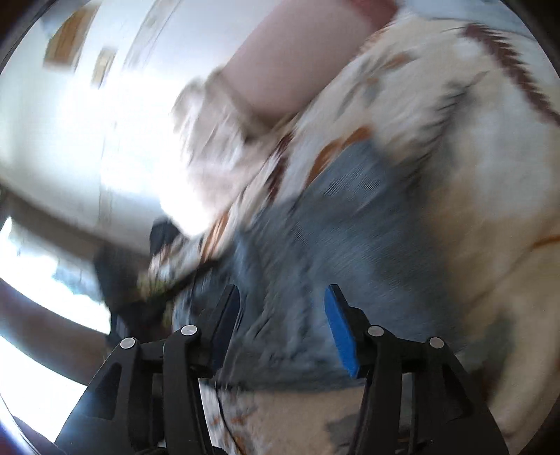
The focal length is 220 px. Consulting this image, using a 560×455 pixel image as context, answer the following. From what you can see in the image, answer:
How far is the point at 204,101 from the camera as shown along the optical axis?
0.39m

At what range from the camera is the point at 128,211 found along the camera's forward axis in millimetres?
1045

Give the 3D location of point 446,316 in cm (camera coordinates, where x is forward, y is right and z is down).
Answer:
(9.2, 10.1, 4.9)

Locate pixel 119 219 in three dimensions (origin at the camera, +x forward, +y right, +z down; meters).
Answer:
(1.100, -1.012, -0.092)

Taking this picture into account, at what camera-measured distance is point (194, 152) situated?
416mm

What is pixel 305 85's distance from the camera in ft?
1.12

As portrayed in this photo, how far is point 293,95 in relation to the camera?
0.36 meters

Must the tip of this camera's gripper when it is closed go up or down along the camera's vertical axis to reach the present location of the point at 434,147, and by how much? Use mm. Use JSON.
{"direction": "up", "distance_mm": 107}

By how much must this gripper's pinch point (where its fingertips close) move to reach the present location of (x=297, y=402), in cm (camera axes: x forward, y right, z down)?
(2.1, 1.6, 11.5)

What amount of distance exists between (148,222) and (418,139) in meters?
1.35

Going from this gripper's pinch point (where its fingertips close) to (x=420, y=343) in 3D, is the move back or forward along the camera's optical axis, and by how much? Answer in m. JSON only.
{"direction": "back", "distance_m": 0.063}

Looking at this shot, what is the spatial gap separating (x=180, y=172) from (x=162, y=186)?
0.12 metres

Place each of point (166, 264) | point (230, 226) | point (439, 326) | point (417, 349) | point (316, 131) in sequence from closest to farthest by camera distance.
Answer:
point (417, 349) → point (439, 326) → point (316, 131) → point (230, 226) → point (166, 264)

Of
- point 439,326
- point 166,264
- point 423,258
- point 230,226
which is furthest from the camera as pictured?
point 166,264

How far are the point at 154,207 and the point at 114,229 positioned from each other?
1.448ft

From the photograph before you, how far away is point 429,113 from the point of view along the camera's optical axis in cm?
14.0

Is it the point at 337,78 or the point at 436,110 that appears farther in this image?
the point at 337,78

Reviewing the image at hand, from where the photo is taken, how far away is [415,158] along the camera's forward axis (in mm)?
146

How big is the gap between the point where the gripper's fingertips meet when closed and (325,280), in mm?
65

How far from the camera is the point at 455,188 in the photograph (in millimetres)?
111

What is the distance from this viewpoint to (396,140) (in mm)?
169

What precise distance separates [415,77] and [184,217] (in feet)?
1.83

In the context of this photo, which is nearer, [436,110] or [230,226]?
[436,110]

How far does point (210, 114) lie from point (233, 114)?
0.187 ft

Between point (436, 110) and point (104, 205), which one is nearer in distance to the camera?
point (436, 110)

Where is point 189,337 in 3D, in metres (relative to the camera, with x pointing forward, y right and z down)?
(0.073, -0.035, 0.041)

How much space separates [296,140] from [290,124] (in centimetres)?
7.8
